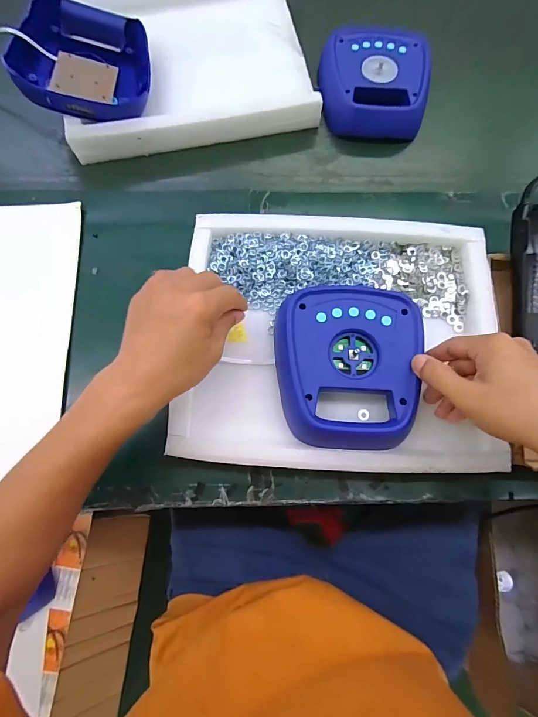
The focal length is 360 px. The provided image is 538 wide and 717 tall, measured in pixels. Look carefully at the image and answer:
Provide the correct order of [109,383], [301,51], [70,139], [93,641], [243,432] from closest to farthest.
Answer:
1. [109,383]
2. [243,432]
3. [70,139]
4. [301,51]
5. [93,641]

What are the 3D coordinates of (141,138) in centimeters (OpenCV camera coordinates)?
(-17.5, -30.1, 49.6)

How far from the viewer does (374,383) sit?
14.91 inches

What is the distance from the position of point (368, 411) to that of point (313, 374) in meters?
0.083

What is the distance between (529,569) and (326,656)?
824 mm

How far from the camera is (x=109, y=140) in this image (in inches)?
19.29

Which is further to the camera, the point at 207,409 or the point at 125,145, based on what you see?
the point at 125,145

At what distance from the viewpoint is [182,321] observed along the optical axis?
0.310 meters

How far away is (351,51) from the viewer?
53.4 centimetres

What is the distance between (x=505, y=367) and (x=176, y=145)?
0.499 m

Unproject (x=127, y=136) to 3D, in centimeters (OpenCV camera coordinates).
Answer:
(-19.2, -30.1, 49.0)

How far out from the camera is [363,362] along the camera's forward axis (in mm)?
392

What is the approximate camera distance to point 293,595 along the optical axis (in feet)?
1.396

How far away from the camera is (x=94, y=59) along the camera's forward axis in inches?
19.79

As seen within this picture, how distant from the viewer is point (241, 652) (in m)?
0.343

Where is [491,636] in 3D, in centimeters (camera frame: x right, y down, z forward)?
(36.2, 45.2, 58.9)

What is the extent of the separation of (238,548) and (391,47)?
0.755 metres

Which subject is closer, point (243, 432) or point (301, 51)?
point (243, 432)

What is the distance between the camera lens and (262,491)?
39.8 centimetres

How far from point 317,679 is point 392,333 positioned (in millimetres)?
335

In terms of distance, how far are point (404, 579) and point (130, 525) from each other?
598mm

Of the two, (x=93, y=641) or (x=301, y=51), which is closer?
(x=301, y=51)

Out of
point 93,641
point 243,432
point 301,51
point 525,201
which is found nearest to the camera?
point 243,432
